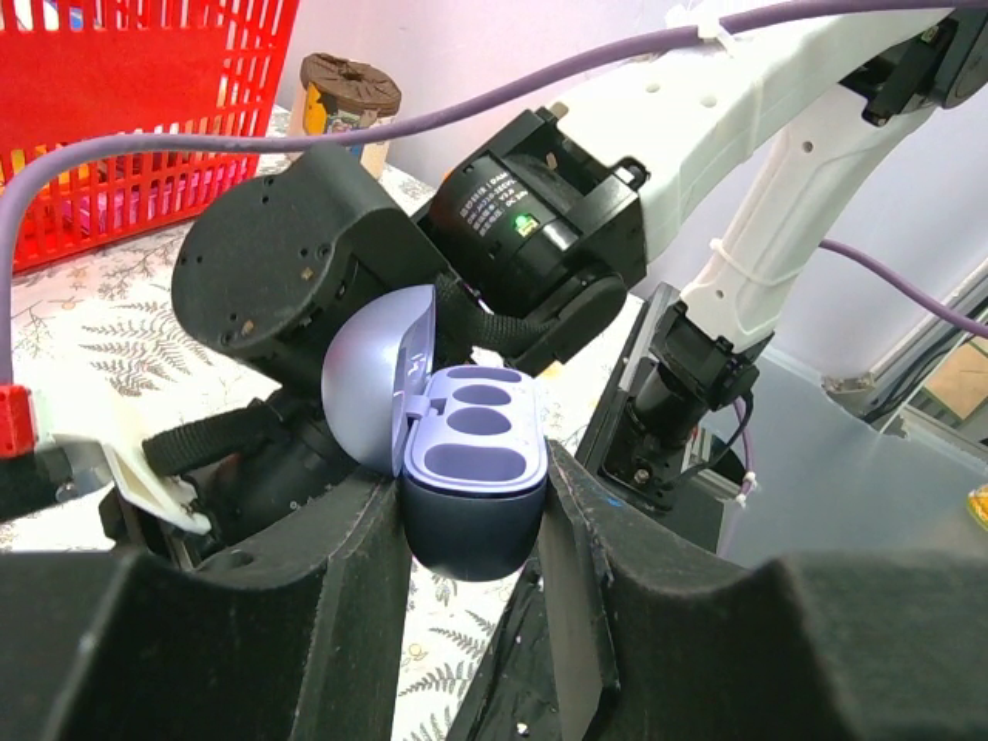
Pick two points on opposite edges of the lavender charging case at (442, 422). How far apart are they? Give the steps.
Physical size: about 5.6 cm
Opposite edges: (364, 306), (530, 552)
Size in pixels = sqrt((530 - 364)^2 + (552 - 306)^2) = 297 px
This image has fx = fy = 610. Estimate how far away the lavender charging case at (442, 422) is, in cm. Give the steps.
Distance from the camera = focal length * physical size / size in pixels = 610 * 5.6 / 297 = 11.5 cm
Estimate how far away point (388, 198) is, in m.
0.166
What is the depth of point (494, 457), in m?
0.115
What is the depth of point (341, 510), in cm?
9.5
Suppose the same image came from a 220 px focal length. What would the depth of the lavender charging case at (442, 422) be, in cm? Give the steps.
Distance from the camera = focal length * physical size / size in pixels = 220 * 5.6 / 297 = 4.1 cm
